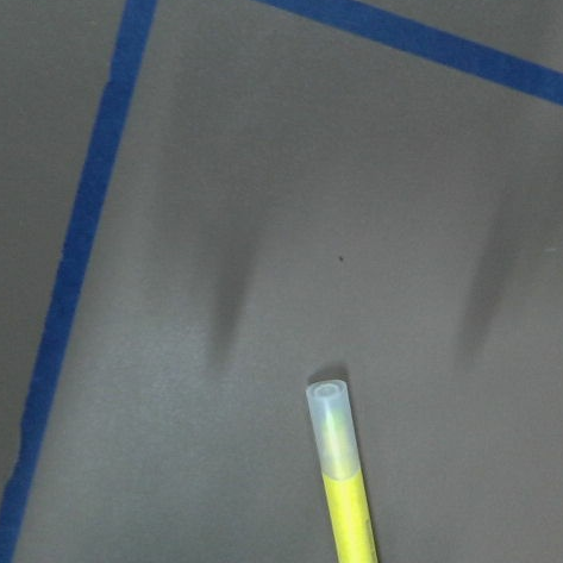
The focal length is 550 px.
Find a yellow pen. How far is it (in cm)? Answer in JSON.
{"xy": [331, 423], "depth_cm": 20.7}
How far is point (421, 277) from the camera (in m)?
0.20
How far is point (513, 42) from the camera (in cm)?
18.4
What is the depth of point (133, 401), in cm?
21.3
